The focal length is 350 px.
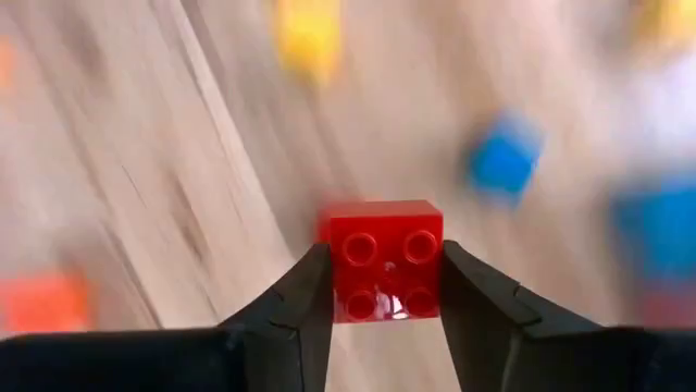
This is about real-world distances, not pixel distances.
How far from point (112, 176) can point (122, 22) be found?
96mm

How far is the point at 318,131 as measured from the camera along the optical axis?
221 mm

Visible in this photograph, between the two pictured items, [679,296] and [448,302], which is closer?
[448,302]

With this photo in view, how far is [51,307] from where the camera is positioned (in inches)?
8.25

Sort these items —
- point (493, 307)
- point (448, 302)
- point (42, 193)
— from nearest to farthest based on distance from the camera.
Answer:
point (493, 307)
point (448, 302)
point (42, 193)

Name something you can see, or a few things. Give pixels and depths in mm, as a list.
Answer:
- small red block [383, 271]: 97 mm

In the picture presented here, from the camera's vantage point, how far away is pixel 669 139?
229mm

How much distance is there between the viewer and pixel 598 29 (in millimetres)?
228

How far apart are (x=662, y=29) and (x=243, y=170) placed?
28.4cm

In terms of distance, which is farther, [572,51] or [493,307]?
[572,51]

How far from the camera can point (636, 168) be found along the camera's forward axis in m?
0.23

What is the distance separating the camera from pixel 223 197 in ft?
0.72

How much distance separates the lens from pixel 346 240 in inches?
3.72

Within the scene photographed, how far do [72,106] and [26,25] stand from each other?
5.6cm

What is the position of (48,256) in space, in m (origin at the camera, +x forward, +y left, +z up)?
(0.213, 0.187, -0.037)

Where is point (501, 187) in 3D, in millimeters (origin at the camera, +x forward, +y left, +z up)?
(195, -81, 5)

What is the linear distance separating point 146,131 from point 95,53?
0.06m

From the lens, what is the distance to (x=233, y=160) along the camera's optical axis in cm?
21.9
